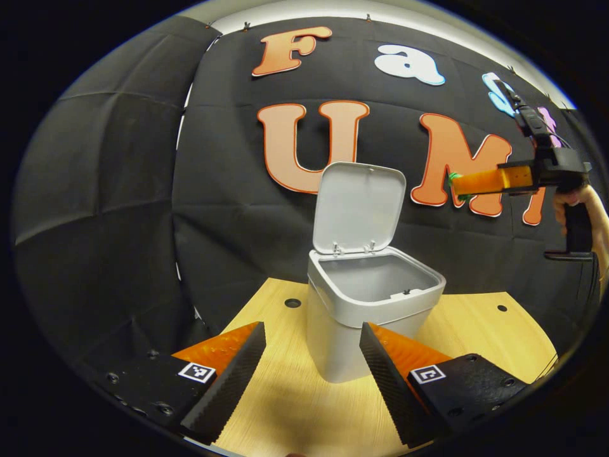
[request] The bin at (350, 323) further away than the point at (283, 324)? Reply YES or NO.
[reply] NO.
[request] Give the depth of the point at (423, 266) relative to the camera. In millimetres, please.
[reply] 354 mm.
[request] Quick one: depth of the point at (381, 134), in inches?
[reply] 18.9 in.
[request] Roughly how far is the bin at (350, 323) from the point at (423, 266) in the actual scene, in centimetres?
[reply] 21.4 cm.
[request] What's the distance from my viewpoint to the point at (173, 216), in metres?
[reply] 0.625 m.
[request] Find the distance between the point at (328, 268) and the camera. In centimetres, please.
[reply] 43.2 cm.
